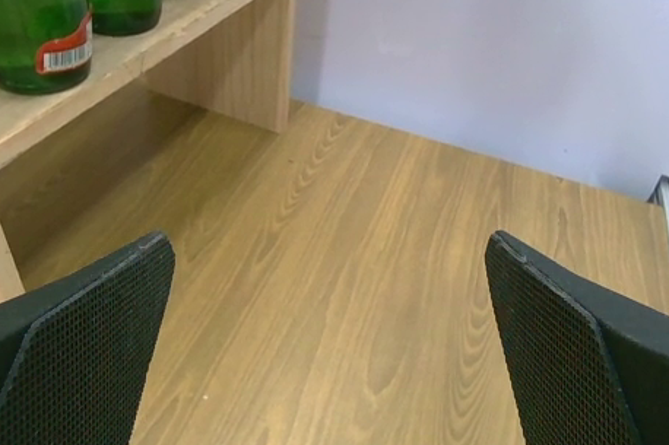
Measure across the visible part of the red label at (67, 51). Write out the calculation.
Actual size ≈ 3.8 cm
Edge pixels: (38, 72), (91, 36)
Apparent size = sqrt((91 - 38)^2 + (72 - 36)^2) = 64 px
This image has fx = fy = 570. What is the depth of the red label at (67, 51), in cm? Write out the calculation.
Distance from the camera = focal length * actual size / apparent size = 570 * 3.8 / 64 = 33.8 cm
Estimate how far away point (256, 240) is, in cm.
56.5
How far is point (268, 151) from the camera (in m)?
0.679
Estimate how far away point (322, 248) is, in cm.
56.7
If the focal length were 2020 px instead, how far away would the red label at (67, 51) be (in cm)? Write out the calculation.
Distance from the camera = focal length * actual size / apparent size = 2020 * 3.8 / 64 = 119.9 cm
